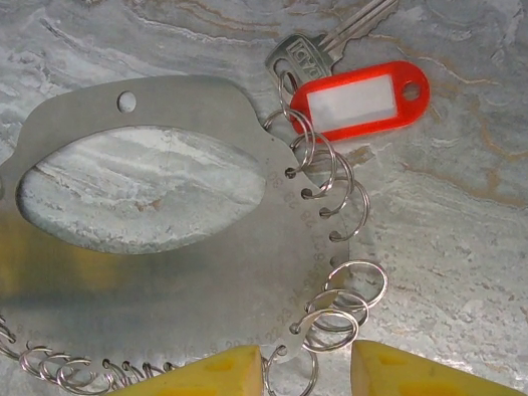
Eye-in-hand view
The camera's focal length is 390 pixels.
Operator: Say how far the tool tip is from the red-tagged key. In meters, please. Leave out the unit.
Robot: 0.092
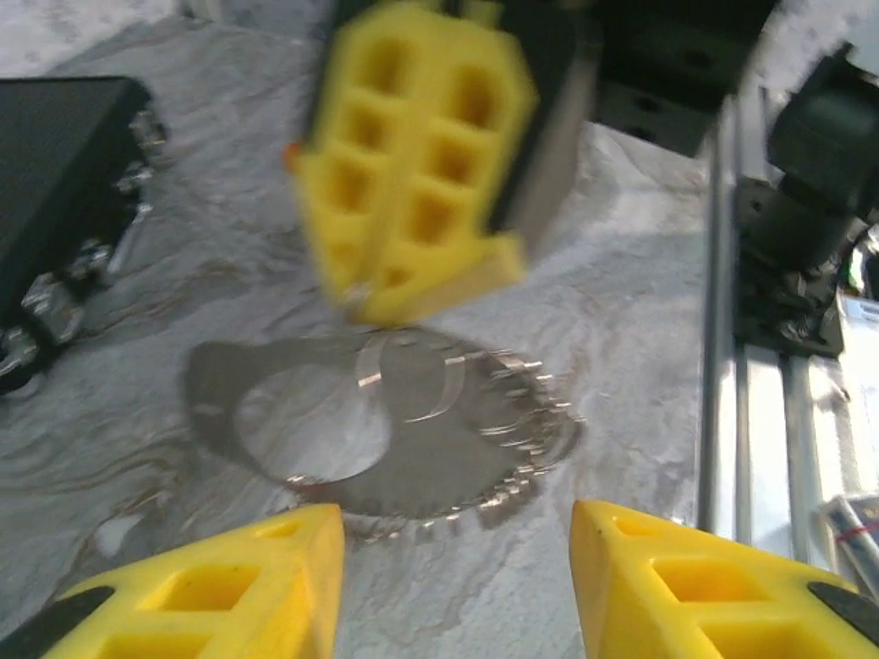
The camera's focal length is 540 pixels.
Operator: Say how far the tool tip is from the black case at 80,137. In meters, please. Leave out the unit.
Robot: 0.442
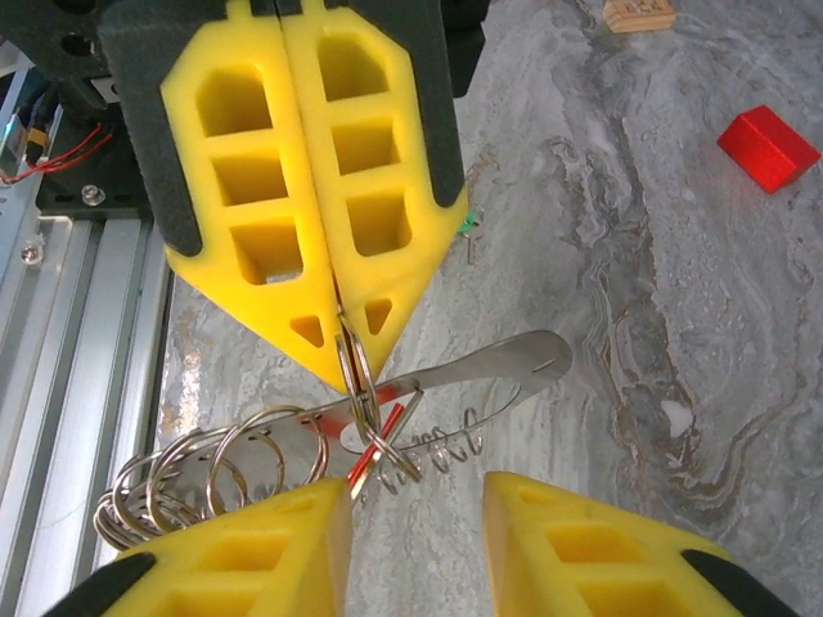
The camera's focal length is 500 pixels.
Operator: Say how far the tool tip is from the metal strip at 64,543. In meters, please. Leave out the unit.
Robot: 0.232
